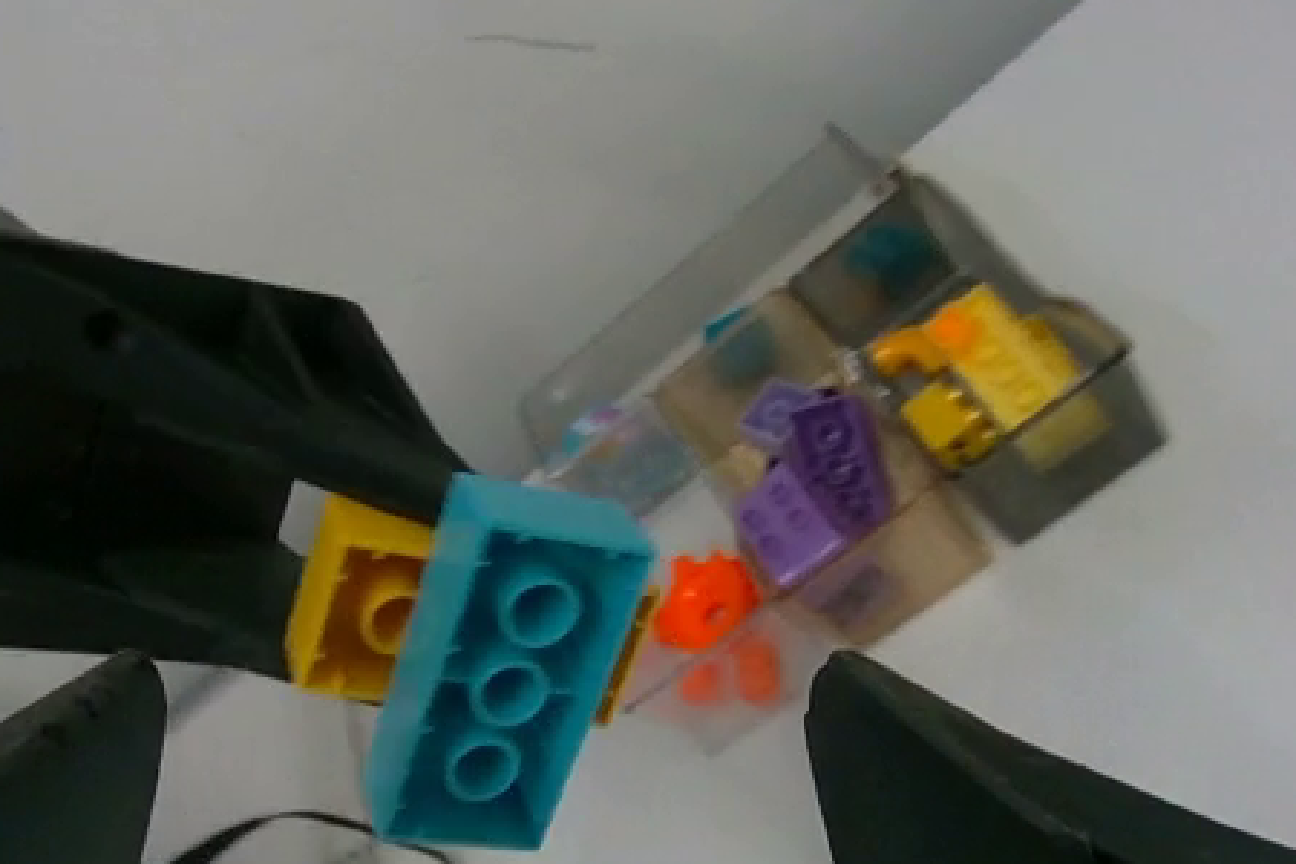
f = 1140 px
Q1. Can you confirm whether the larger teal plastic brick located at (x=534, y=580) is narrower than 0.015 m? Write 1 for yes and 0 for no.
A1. 0

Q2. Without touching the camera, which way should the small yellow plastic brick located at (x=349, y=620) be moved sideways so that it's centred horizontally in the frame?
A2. Right.

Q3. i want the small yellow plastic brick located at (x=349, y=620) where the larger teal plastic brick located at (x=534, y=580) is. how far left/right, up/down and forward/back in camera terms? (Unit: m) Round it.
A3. 0.03 m right, 0.01 m up, 0.03 m back.

